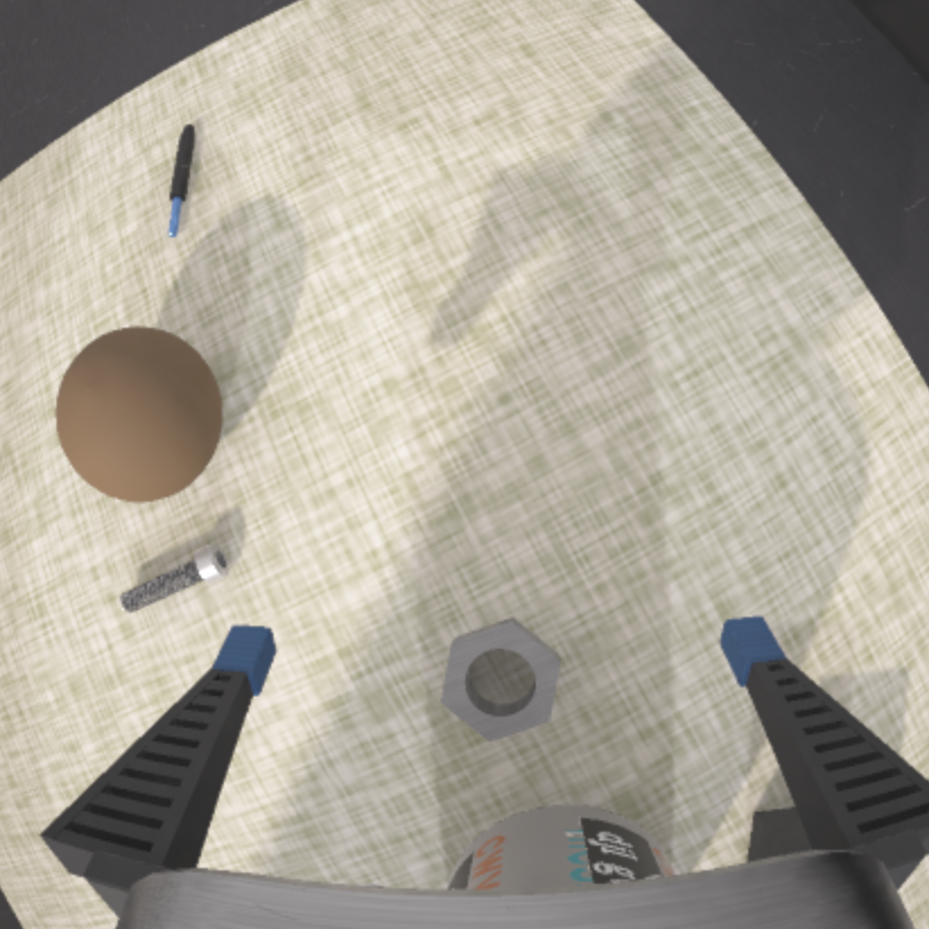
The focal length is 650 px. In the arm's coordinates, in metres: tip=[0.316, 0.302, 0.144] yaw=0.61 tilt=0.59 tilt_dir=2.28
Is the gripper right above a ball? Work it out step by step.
Ball: pixel (139, 414)
Where the gripper would land: (506, 624)
Gap right in the picture ~ -0.101 m
Gap up in the picture ~ 0.056 m
Picture right, in the arm's axes = (cos(yaw), sin(yaw)) = (cos(0.61), sin(0.61)) = (0.820, 0.573)
Picture up, in the arm's axes = (-sin(yaw), cos(yaw)) = (-0.573, 0.820)
Move = gap right * picture right + gap up * picture up = -0.101 * (0.820, 0.573) + 0.056 * (-0.573, 0.820) = (-0.115, -0.012) m
Goal = tip + move = (0.316, 0.302) + (-0.115, -0.012) = (0.201, 0.290) m
Distance to move = sqrt((-0.115)**2 + (-0.012)**2) = 0.116 m
Lined up (within 0.02 m)? 0.116 >= 0.02, so no
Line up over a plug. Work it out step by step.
Plug: pixel (181, 177)
Where the gripper would land: (506, 624)
Gap right in the picture ~ -0.131 m
Gap up in the picture ~ 0.167 m
Picture right, in the arm's axes = (cos(yaw), sin(yaw)) = (cos(0.61), sin(0.61)) = (0.820, 0.573)
Picture up, in the arm's axes = (-sin(yaw), cos(yaw)) = (-0.573, 0.820)
Move = gap right * picture right + gap up * picture up = -0.131 * (0.820, 0.573) + 0.167 * (-0.573, 0.820) = (-0.203, 0.062) m
Goal = tip + move = (0.316, 0.302) + (-0.203, 0.062) = (0.113, 0.364) m
Distance to move = sqrt((-0.203)**2 + 0.062**2) = 0.212 m
Lined up already (within 0.02 m)? 0.212 >= 0.02, so no
